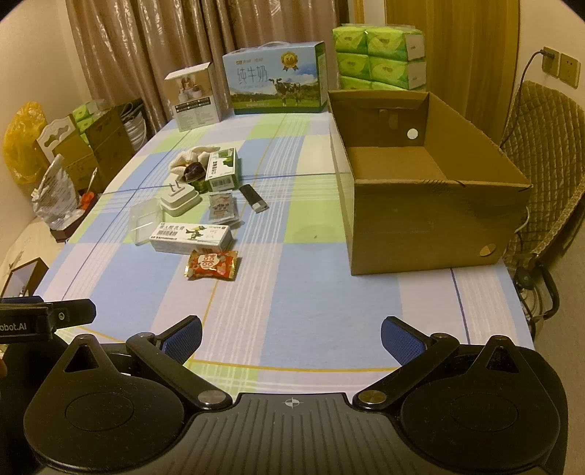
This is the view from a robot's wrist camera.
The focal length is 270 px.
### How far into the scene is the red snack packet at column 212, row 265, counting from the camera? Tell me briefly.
13.3 inches.

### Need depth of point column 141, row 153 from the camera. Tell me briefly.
Around 26.6 inches.

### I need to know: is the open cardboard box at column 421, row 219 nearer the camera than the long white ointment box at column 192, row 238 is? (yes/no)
Yes

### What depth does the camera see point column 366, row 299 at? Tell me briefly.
11.7 inches or so.

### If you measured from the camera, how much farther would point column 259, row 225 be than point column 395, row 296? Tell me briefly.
That's about 4.4 inches.

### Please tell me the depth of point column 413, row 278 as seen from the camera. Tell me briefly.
It's roughly 12.0 inches from the lens.

